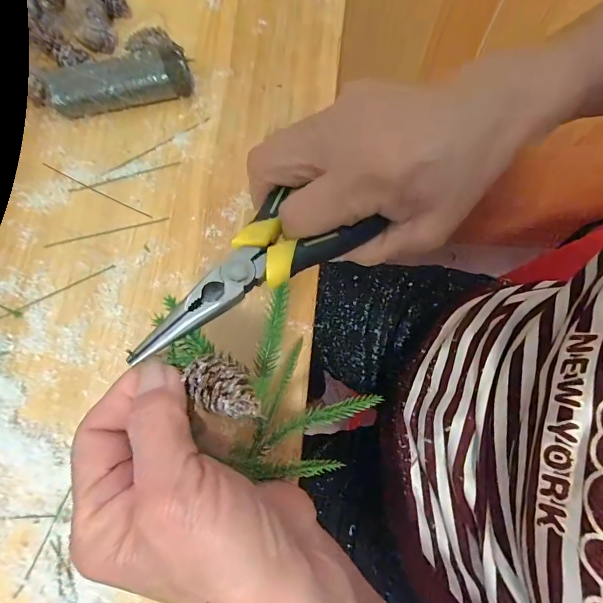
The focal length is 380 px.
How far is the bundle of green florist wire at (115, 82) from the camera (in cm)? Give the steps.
Edges: (43, 99), (189, 69)
Real size ≈ 11.8 cm
Size in pixels = √((189 - 43)² + (99 - 69)²) = 149 px
Depth = focal length × real size / size in pixels = 380 × 11.8 / 149 = 30.1 cm
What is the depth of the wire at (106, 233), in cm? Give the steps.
Edges: (43, 246), (168, 218)
Real size ≈ 9.5 cm
Size in pixels = √((168 - 43)² + (246 - 218)²) = 128 px
Depth = focal length × real size / size in pixels = 380 × 9.5 / 128 = 28.2 cm
